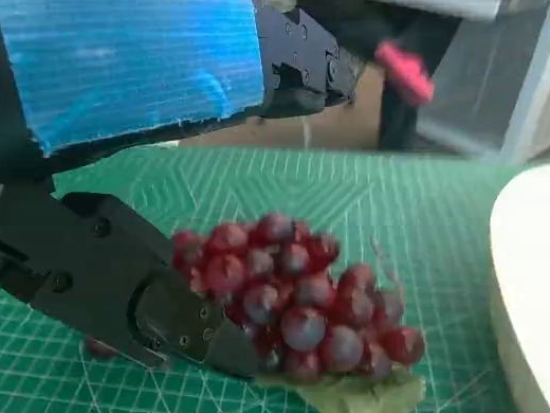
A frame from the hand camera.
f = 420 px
Question: Looking at this photo, what's the depth of the leaf at column 356, row 399? Measure in centimetres.
Answer: 17.4 cm from the camera.

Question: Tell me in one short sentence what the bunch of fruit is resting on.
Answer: The bunch of fruit is on a green mat with white grid lines.

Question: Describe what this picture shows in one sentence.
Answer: A black robotic gripper with blue tape on it reaches toward a bunch of red grapes on a green gridded mat, with part of a white object at the right edge.

Question: Can you see whether the spot at column 410, row 283 or the spot at column 186, row 412 is farther from the camera?
Answer: Probably the spot at column 410, row 283.

Question: In terms of distance to the camera, which is greater: the spot at column 363, row 294 or the spot at column 238, row 168?
Answer: The spot at column 238, row 168 is further away.

Question: What distance separates the spot at column 427, row 199 from the leaf at column 356, row 399? Measure in centimetres.
Answer: Around 19.5 cm.

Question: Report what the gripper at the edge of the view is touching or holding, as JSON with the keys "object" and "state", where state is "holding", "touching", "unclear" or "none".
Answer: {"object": "grapes", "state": "unclear"}

